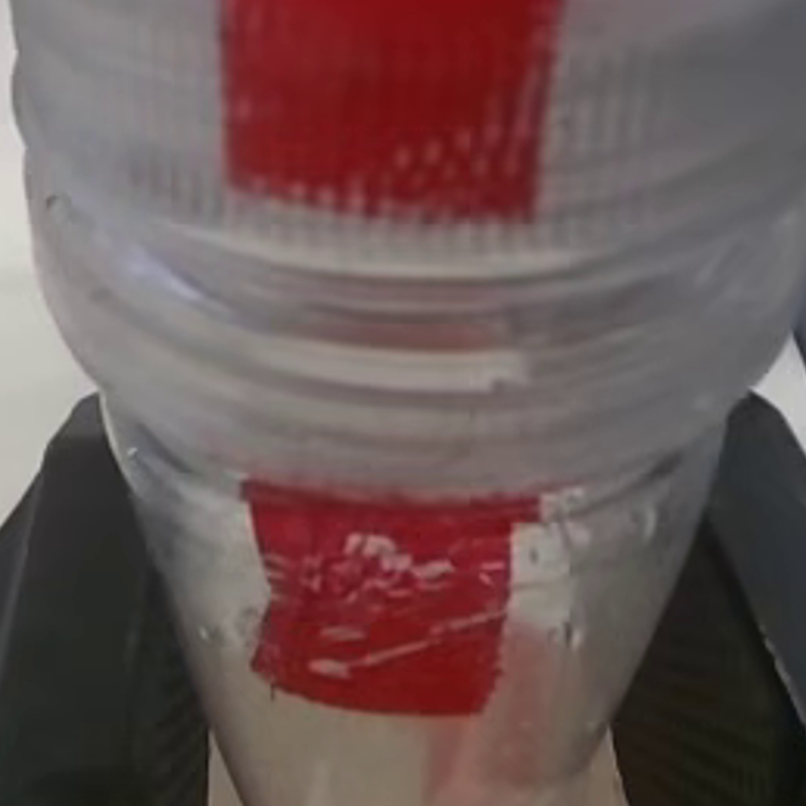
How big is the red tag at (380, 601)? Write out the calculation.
Physical size ≈ 1.1 cm
Edges: (272, 595), (505, 609)
Size in pixels = √((505 - 272)² + (609 - 595)²) = 233 px
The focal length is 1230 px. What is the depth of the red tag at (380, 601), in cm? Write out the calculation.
Distance from the camera = focal length · physical size / size in pixels = 1230 · 1.1 / 233 = 5.8 cm
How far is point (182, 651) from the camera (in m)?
0.065
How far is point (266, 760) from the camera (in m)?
0.065
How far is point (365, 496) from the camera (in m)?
0.053
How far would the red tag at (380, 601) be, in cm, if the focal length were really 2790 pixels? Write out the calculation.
Distance from the camera = focal length · physical size / size in pixels = 2790 · 1.1 / 233 = 13.2 cm
